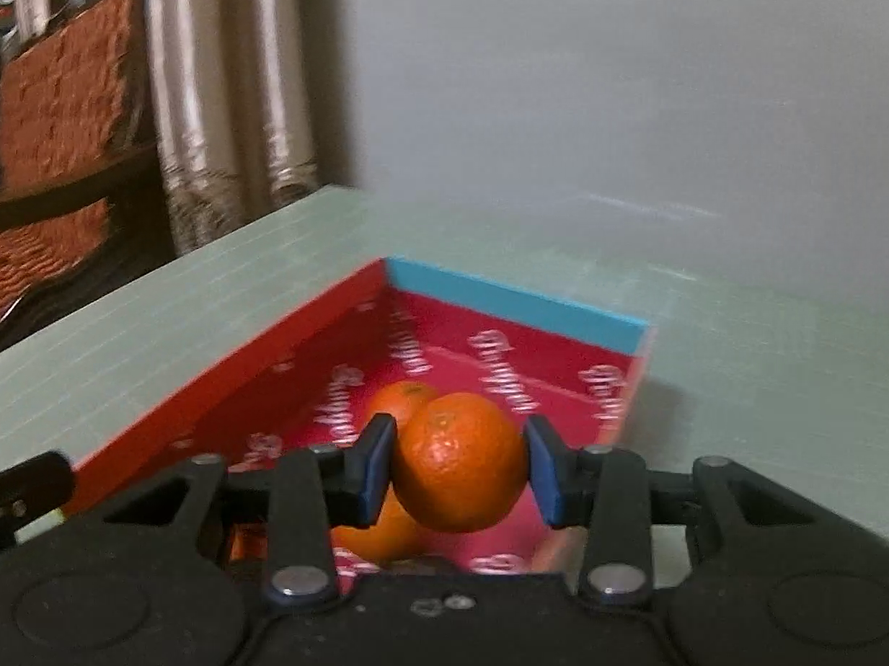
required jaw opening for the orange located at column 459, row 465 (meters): 0.032
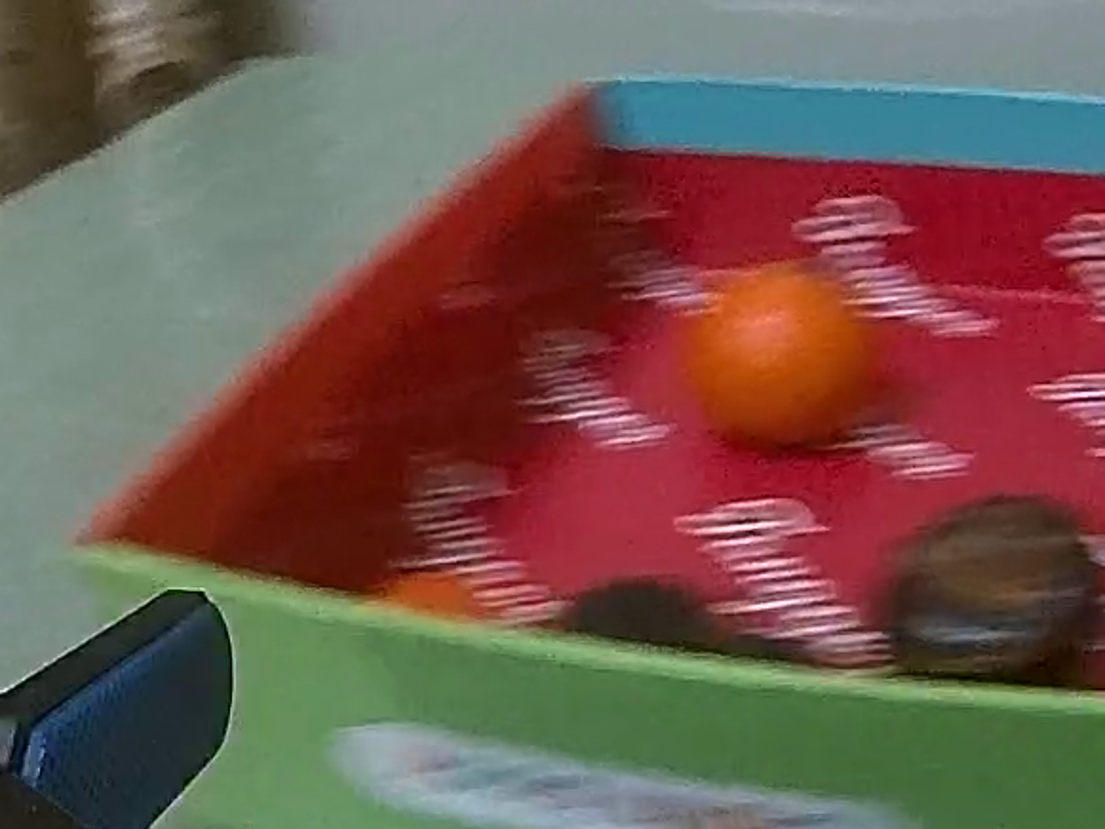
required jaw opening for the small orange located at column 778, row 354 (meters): 0.042
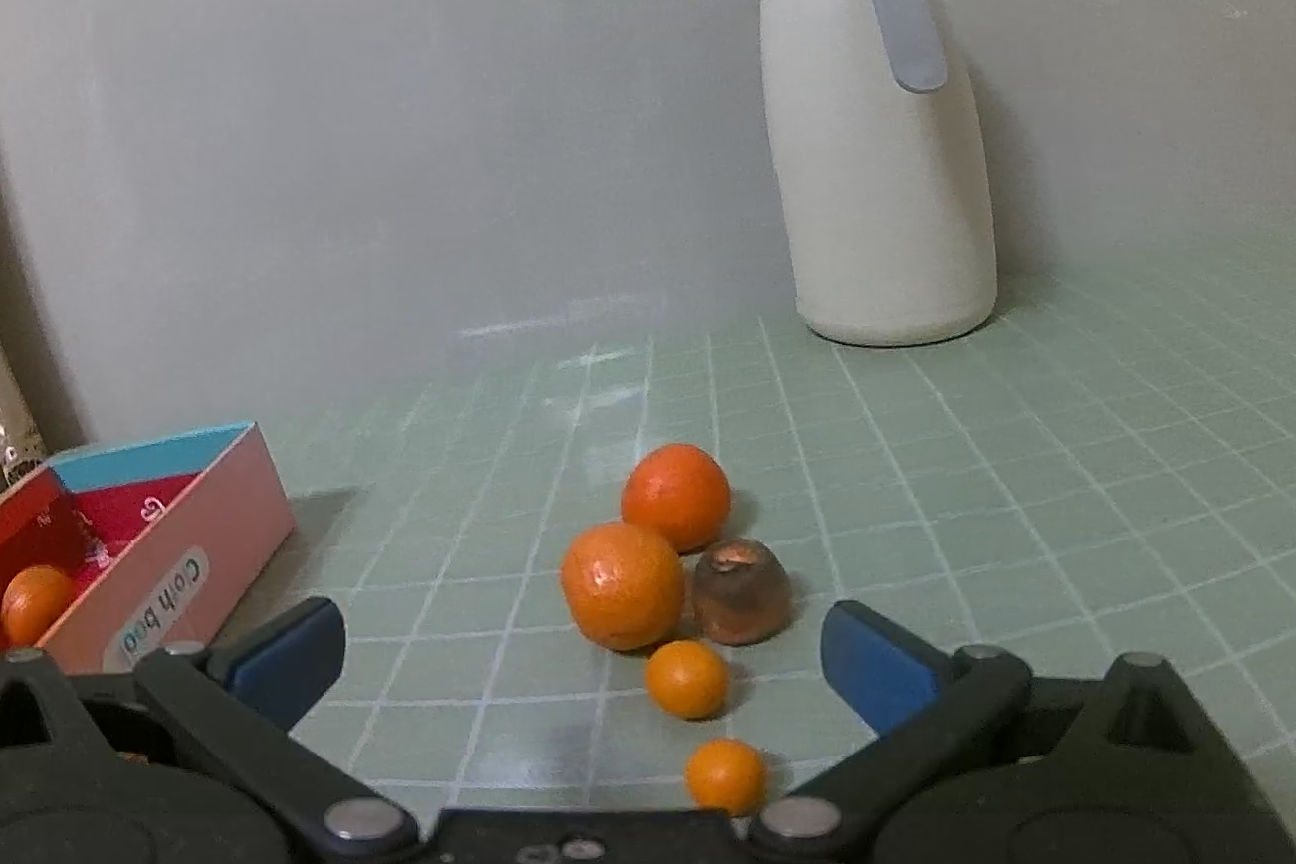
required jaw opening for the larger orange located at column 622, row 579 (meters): 0.033
